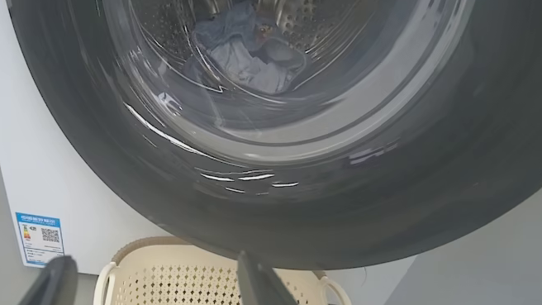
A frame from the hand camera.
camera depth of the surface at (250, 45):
55.0 cm
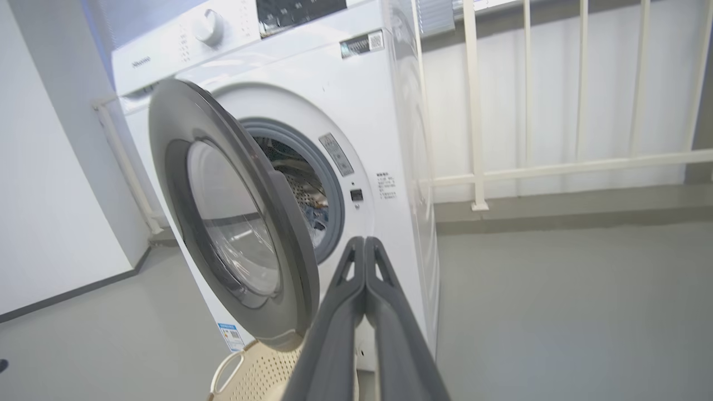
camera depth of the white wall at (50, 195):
138.7 cm
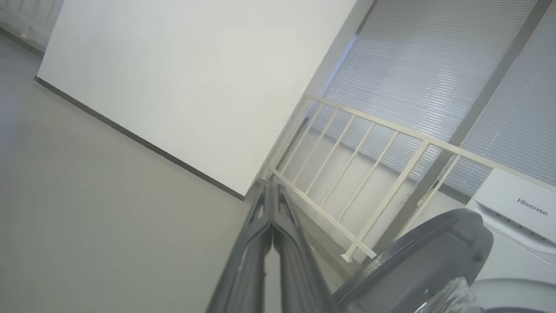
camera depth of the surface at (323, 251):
125.0 cm
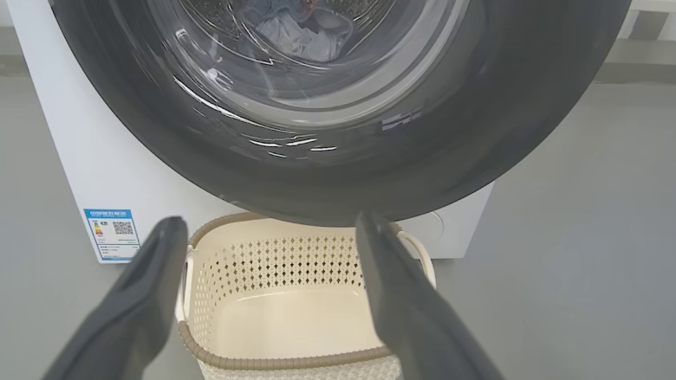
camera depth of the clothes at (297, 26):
54.4 cm
